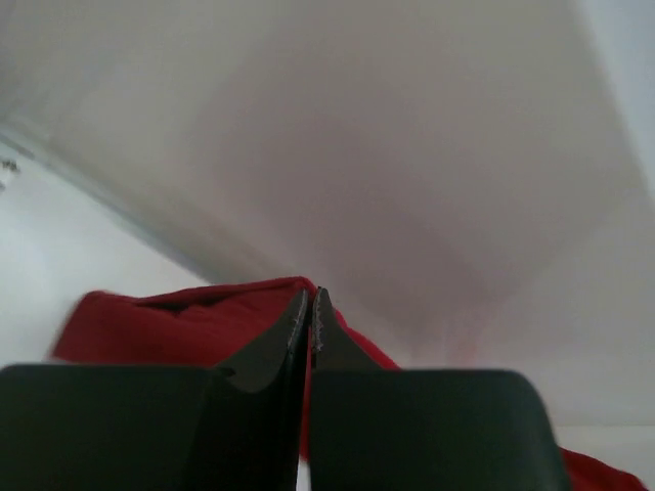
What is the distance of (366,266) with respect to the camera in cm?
54.2

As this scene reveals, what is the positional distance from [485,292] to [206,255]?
1.317 ft

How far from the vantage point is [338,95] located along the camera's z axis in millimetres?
343

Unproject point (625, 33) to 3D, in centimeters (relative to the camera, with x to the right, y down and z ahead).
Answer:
(22.7, -16.4, 30.3)

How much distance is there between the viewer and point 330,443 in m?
0.030

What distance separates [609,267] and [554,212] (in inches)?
4.76

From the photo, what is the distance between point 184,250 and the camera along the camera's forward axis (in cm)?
59.7

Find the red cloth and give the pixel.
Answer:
[184,327]

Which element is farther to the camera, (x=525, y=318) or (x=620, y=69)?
(x=525, y=318)

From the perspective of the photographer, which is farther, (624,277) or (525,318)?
(525,318)

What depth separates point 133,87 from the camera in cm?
37.4

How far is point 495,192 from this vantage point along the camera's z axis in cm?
39.7

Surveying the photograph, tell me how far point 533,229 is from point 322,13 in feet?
0.993

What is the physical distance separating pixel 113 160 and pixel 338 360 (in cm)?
47.3

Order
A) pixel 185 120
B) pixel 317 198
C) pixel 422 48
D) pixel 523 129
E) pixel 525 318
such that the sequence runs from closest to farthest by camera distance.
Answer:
1. pixel 422 48
2. pixel 523 129
3. pixel 185 120
4. pixel 317 198
5. pixel 525 318

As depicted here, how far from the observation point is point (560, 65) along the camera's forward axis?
0.293 meters

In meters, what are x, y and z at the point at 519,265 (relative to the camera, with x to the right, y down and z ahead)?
(0.230, 0.019, 0.480)

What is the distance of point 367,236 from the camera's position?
0.490m
